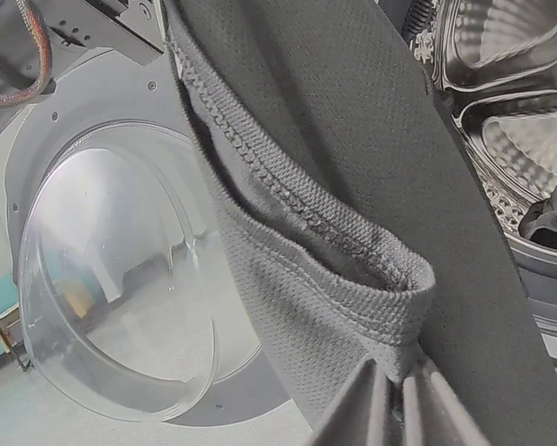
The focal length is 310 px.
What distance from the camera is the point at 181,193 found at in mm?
317

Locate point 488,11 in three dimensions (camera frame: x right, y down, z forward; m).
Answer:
(0.289, -0.316, 0.327)

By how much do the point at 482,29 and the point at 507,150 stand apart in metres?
0.200

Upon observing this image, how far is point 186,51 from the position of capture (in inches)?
3.52

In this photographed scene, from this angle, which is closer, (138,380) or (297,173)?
(297,173)

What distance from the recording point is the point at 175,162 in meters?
0.312

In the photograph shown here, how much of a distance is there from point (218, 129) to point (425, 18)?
0.227 m

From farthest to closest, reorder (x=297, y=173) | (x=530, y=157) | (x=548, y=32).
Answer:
1. (x=530, y=157)
2. (x=548, y=32)
3. (x=297, y=173)

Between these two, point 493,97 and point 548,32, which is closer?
point 548,32

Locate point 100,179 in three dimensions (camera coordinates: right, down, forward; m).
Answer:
(-0.190, -0.041, 0.329)

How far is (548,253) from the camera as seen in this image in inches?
8.55

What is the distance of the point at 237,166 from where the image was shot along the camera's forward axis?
91 mm

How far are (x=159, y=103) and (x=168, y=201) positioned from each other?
0.309ft

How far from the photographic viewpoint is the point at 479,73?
0.378 meters

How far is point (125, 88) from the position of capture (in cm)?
30.6

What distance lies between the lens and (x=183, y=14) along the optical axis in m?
0.089

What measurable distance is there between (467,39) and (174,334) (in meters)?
0.576

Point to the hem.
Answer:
[338, 252]
